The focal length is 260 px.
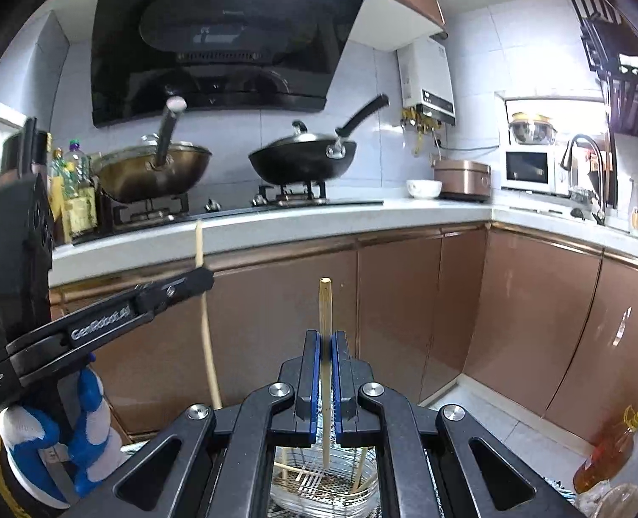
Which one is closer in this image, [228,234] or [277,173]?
[228,234]

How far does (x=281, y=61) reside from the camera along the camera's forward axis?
27.54 inches

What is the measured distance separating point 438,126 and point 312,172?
1.095 metres

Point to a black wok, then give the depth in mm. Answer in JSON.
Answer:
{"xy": [302, 161], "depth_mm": 630}

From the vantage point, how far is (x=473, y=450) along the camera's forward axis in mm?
49

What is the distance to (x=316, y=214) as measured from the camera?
0.443 metres

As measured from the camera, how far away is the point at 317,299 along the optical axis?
0.491 meters

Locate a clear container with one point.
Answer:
(324,495)

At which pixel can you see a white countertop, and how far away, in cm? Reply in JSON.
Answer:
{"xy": [277, 229], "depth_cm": 41.7}

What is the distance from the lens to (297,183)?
2.323 ft

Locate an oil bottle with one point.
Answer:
(607, 453)

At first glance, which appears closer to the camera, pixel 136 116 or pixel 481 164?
pixel 136 116

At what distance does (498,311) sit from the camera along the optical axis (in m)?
0.780

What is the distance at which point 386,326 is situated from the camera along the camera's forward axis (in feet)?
1.995

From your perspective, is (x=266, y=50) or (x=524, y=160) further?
(x=524, y=160)

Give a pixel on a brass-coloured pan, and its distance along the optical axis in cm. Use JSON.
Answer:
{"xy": [150, 174], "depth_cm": 44.9}

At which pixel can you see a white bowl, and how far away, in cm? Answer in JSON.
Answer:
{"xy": [424, 188], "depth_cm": 110.6}

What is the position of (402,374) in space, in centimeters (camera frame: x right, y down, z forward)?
(25.0, 34.6, 70.1)

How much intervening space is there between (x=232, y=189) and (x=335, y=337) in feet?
2.987

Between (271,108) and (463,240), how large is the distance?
834mm

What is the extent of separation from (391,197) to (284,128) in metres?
0.628

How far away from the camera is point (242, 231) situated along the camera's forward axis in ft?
1.277

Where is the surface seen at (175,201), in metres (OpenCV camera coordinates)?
(-0.386, -0.158, 0.613)
